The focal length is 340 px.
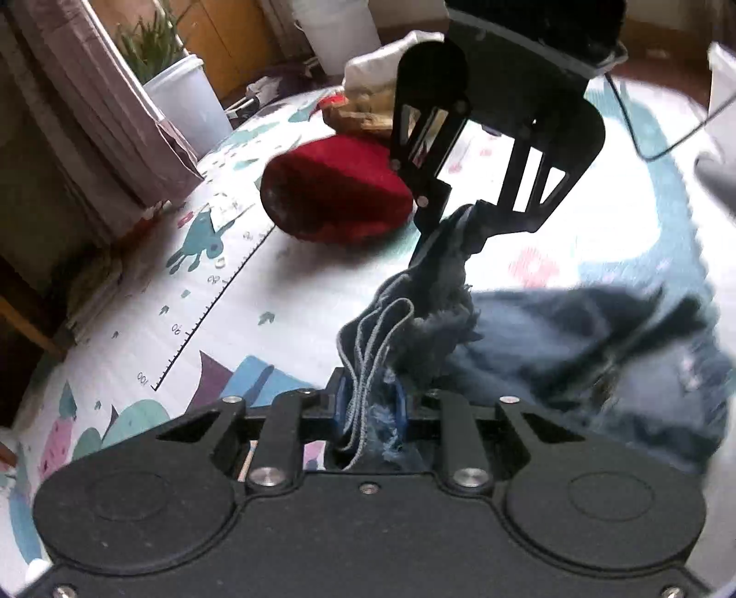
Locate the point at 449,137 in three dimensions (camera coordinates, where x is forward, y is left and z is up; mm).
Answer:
(169, -44, 88)

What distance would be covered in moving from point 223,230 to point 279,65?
131.3cm

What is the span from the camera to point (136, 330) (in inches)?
21.94

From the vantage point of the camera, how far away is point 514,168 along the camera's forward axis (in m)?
0.161

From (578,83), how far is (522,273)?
0.269m

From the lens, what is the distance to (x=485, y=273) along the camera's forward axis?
375 mm

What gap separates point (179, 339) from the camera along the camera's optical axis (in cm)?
48.7

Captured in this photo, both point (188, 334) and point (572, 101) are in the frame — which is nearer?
point (572, 101)

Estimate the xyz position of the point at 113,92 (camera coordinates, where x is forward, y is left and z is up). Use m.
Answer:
(0.403, 0.464, 0.376)

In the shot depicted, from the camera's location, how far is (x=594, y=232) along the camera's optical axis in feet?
1.159

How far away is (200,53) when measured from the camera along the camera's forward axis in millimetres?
1126

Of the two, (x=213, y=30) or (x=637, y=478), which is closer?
(x=637, y=478)

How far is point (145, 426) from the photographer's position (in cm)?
39.7

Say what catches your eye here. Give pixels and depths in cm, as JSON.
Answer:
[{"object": "white bucket", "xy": [183, 97], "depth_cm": 89.2}, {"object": "play mat", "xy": [137, 322], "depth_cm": 57.1}, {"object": "red garment", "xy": [336, 198], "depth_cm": 42.5}]

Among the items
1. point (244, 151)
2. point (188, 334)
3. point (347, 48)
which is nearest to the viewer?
point (188, 334)

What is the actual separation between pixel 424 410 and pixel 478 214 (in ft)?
0.383

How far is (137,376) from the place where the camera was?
1.548 feet

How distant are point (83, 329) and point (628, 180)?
1.173 metres
